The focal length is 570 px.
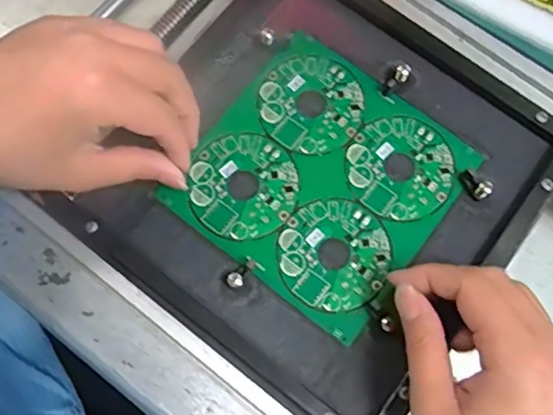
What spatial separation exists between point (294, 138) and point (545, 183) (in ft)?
0.502

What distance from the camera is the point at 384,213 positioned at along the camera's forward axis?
0.346 m

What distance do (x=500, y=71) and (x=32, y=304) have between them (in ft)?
1.042

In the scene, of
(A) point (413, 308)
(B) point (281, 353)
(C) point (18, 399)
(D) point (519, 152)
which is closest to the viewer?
(A) point (413, 308)

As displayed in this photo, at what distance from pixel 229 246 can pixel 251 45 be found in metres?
0.133

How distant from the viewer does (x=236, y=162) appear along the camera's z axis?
13.84 inches

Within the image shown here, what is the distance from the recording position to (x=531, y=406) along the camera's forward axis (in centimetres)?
24.5

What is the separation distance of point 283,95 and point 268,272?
0.372 ft

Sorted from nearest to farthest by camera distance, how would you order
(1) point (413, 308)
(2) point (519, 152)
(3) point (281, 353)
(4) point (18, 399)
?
(1) point (413, 308)
(3) point (281, 353)
(2) point (519, 152)
(4) point (18, 399)

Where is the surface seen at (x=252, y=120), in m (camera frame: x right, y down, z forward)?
(-0.015, -0.054, 0.359)

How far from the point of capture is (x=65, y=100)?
266 millimetres

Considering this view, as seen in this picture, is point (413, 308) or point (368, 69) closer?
point (413, 308)

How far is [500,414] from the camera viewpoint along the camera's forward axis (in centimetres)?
24.5

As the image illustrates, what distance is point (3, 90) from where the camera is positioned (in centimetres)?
26.9

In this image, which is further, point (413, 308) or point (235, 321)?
point (235, 321)

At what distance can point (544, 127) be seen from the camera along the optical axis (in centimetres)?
35.4

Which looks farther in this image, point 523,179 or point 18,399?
point 18,399

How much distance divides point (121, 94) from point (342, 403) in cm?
20.2

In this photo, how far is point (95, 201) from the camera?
0.342 meters

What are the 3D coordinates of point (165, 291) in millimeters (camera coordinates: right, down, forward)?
(-65, 49, 334)

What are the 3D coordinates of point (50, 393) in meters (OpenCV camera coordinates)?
(-0.166, 0.137, 0.420)

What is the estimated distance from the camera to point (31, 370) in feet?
1.424

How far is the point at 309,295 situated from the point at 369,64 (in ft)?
0.515
